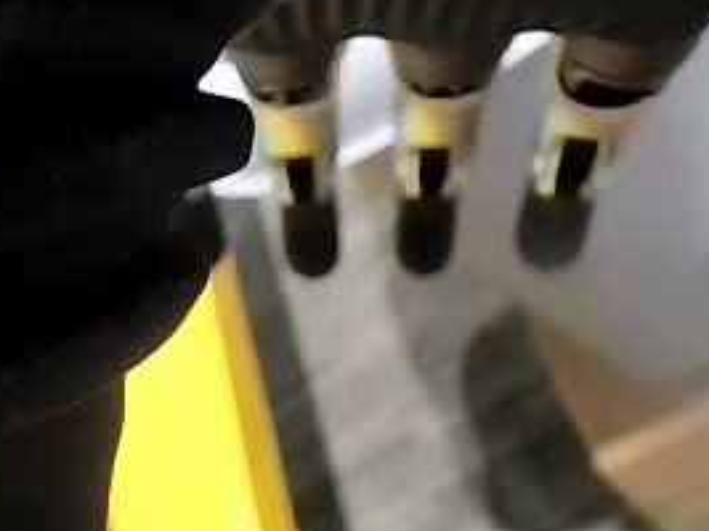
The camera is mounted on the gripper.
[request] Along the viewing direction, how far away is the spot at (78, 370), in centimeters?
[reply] 6.6
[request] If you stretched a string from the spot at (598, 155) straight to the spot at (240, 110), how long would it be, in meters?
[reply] 0.087
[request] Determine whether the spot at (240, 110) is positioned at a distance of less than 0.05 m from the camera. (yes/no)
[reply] No.
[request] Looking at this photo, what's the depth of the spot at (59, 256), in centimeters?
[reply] 6.5
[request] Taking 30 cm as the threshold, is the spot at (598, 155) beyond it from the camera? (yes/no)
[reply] No.
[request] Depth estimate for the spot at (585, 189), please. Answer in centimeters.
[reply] 15.2
